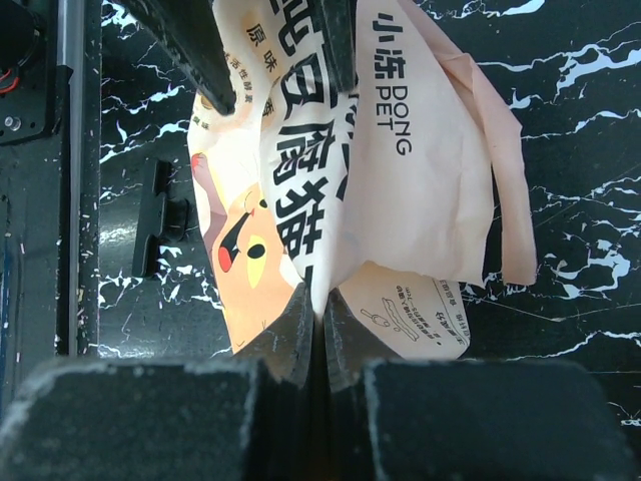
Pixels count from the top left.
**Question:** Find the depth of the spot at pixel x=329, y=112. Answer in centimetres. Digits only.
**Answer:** 14.7

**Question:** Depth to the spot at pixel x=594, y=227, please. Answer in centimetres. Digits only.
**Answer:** 24.1

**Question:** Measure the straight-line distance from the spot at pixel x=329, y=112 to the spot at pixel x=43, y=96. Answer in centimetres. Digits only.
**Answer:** 36.4

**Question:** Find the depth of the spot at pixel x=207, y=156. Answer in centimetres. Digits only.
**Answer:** 20.2

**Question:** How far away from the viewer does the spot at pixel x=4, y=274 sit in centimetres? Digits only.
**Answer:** 36.4

